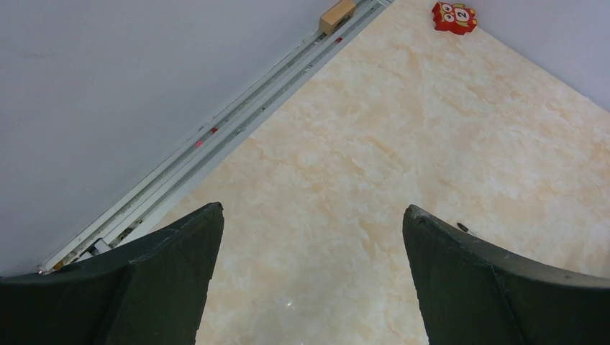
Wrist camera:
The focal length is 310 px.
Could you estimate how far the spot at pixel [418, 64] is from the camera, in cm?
50.0 cm

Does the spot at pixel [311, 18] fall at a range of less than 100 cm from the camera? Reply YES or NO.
YES

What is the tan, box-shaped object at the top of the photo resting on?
The metal rails.

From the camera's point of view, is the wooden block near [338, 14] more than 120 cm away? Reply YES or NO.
NO

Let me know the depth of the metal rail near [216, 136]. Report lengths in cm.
44.4 cm

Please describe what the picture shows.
The picture shows a mottled beige surface between pale walls, with metal rails along the left side, a tan block resting on them, a red patterned object near the top right, a small dark item on the surface, and two black gripper fingers in the foreground.

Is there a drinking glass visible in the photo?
No, there is not.

